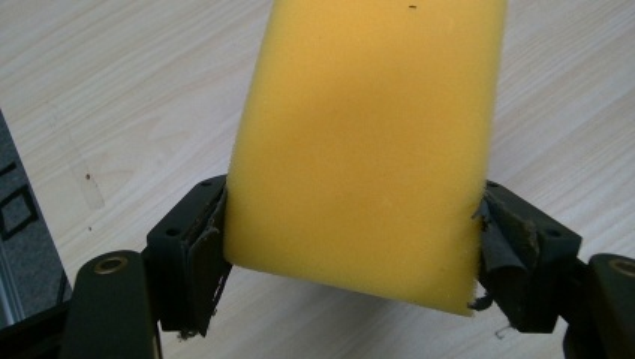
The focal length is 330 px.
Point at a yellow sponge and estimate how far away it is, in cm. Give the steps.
Position in the image: (355, 183)
Edge pixels: (239, 131), (486, 157)
Apparent size = sqrt((486 - 239)^2 + (157 - 131)^2) = 248 px
Physical size: about 6.7 cm
Distance from the camera = focal length * physical size / apparent size = 330 * 6.7 / 248 = 8.9 cm
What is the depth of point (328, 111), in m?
0.09
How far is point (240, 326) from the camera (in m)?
0.17
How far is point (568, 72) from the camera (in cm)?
18.2
